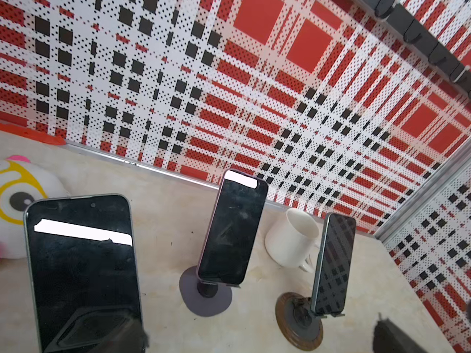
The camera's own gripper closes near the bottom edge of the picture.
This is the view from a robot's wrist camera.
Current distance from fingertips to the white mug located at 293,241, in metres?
about 0.382 metres
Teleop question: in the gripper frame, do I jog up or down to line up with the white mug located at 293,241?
down
